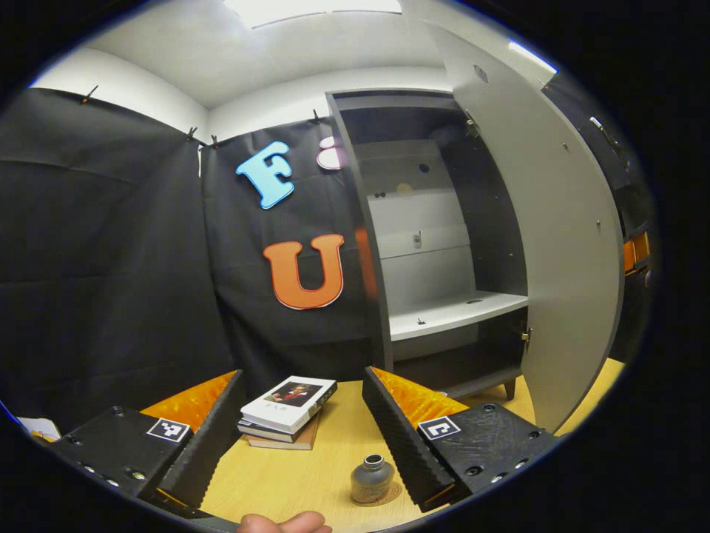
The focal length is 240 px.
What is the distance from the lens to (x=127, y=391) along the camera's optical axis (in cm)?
35.3

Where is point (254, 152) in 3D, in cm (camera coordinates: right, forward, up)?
(-44.1, 91.0, 61.0)

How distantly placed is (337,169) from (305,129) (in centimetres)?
32.8

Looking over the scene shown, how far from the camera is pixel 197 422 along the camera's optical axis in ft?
0.216

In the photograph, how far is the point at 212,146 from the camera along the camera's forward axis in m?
0.896

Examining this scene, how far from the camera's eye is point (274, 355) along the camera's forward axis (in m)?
0.815

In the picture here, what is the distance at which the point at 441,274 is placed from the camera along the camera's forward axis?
683 millimetres

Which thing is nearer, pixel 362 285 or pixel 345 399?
pixel 345 399

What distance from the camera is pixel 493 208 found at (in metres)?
0.526

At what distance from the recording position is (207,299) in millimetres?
771

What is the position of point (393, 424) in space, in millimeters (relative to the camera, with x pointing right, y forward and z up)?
(24, 90, -86)

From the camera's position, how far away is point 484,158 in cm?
48.3

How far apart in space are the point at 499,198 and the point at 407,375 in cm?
55.3

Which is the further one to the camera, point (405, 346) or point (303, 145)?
point (303, 145)

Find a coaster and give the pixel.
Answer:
(387, 497)

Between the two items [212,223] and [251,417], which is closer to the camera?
[251,417]

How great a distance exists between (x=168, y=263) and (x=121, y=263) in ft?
0.621

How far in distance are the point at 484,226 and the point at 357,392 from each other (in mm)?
714
